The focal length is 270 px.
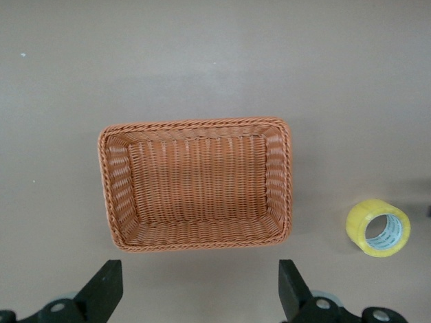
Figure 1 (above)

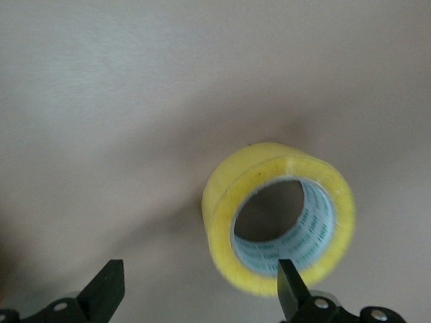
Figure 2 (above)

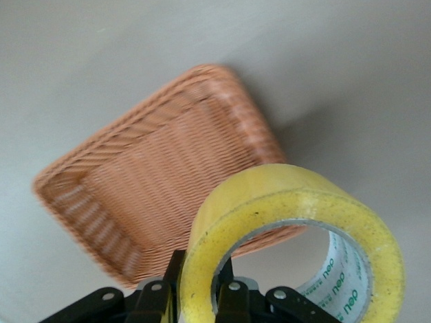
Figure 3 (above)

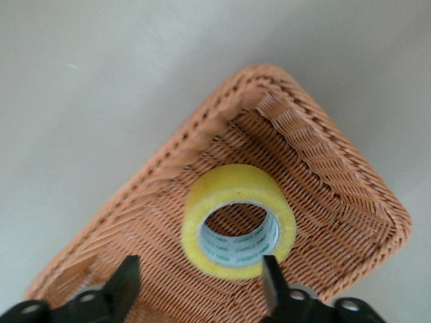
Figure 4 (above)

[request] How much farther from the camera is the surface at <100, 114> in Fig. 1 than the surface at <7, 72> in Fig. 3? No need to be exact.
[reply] 14 centimeters.
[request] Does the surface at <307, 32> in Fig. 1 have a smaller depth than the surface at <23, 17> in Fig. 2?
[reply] Nope.
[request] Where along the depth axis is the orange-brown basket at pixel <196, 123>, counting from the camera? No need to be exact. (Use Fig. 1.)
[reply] 47 centimeters.
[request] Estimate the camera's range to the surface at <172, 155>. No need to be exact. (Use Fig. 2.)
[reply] 21 centimeters.
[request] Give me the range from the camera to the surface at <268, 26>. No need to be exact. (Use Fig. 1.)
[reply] 49 centimeters.
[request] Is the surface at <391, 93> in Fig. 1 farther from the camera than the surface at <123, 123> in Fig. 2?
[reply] Yep.
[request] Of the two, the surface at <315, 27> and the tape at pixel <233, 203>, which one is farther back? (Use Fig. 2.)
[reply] The surface at <315, 27>.
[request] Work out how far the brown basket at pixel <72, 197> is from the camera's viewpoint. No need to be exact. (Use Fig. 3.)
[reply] 43 centimeters.
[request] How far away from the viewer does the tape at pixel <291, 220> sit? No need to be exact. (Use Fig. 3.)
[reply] 11 centimeters.
